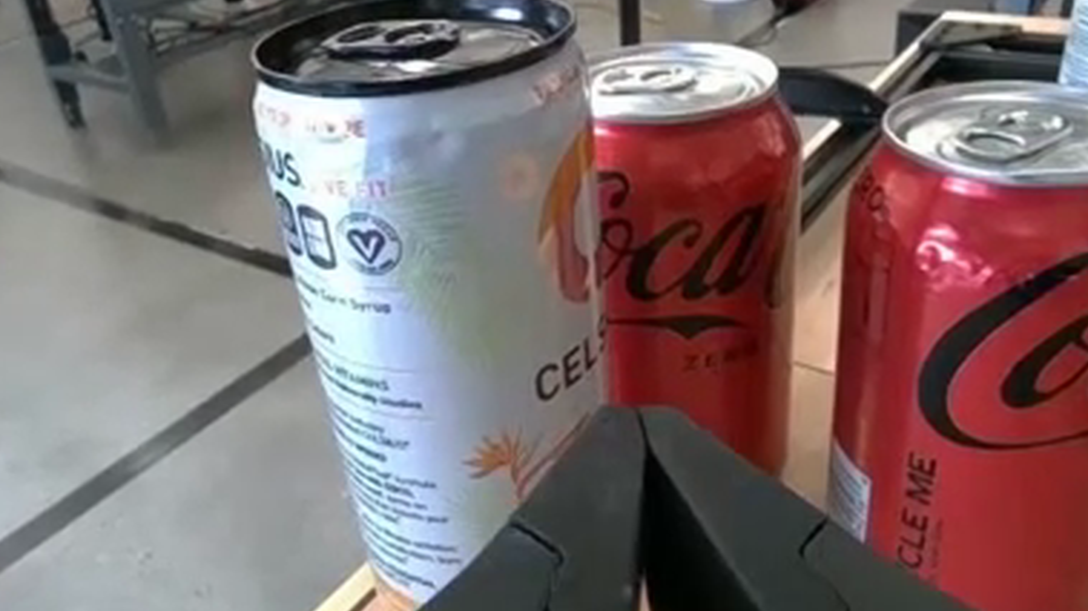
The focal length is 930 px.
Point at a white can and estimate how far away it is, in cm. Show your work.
Location: (423, 282)
Edge pixels: (306, 324), (596, 255)
Span in pixels = √((596 − 306)² + (324 − 255)²) = 298 px
Physical span ≈ 5.2 cm
Distance from the camera = focal length × physical span / span in pixels = 930 × 5.2 / 298 = 16.2 cm
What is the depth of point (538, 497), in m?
0.080
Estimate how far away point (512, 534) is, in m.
0.073
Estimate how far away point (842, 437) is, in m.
0.210
